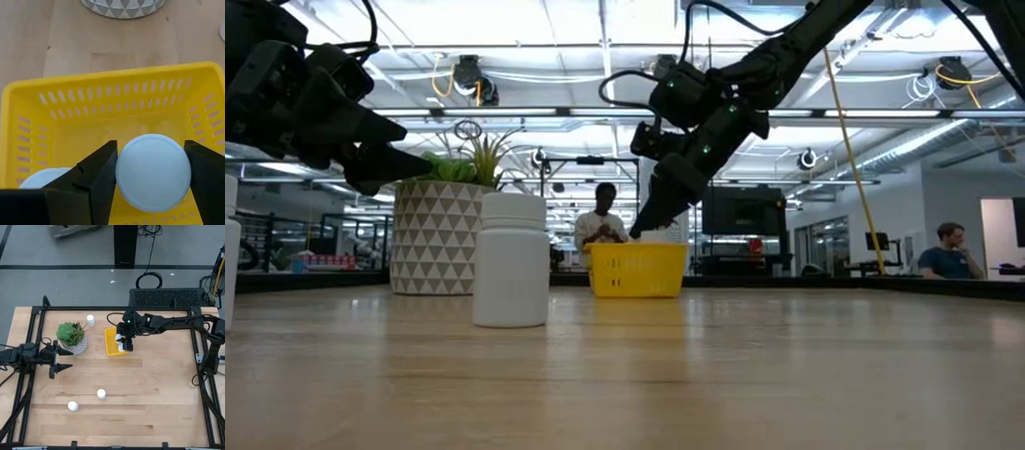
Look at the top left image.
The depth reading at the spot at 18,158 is 14 cm.
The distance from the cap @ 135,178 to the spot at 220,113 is 9 cm.
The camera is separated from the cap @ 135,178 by 9 cm.
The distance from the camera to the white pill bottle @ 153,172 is 9 cm.
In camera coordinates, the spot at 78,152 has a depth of 18 cm.
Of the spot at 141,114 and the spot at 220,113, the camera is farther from the spot at 141,114.
